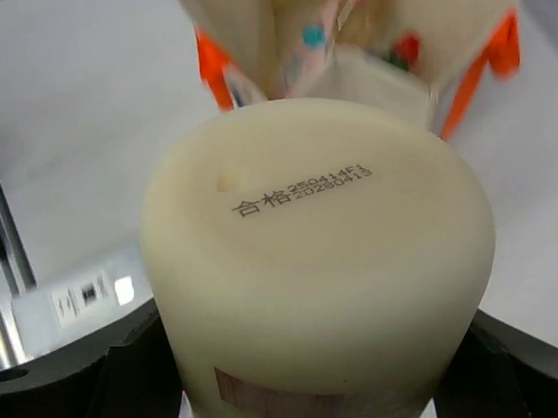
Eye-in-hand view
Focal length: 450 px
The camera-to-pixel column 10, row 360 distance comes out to 21.4 inches.
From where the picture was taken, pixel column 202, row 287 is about 2.8 inches away.
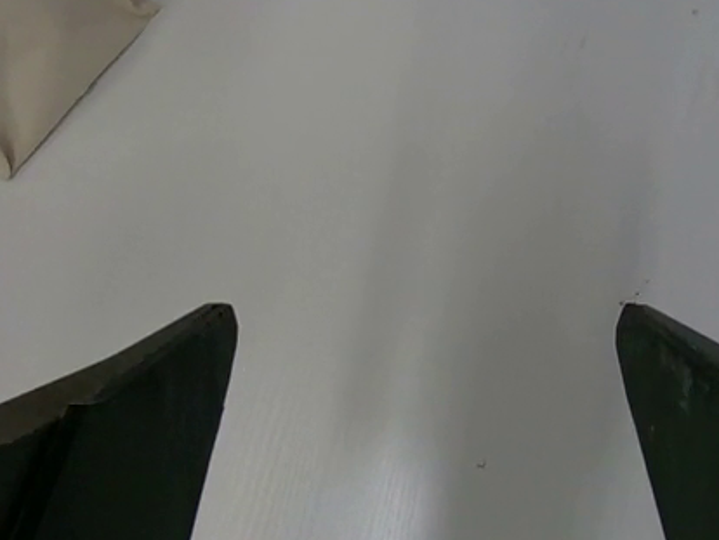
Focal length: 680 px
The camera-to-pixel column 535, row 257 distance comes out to 15.6 inches.
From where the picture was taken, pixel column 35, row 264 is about 17.3 inches away.
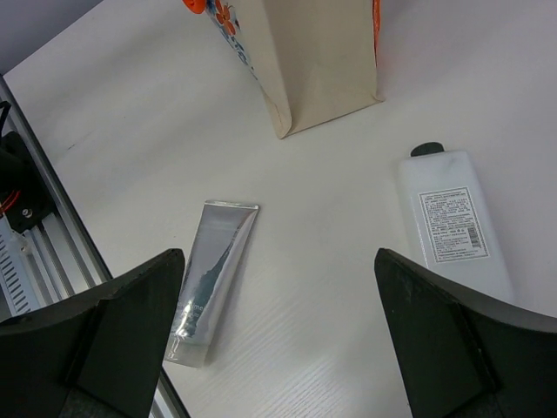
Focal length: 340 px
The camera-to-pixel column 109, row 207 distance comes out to 19.2 inches.
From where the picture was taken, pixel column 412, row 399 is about 4.3 inches away.
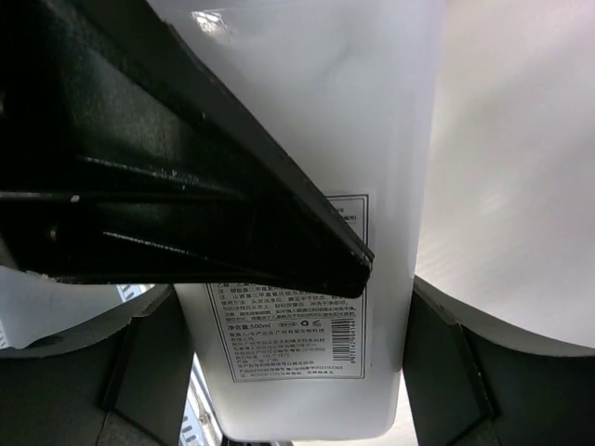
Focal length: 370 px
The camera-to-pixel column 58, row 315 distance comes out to 20.7 inches.
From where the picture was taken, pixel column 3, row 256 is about 3.0 inches away.
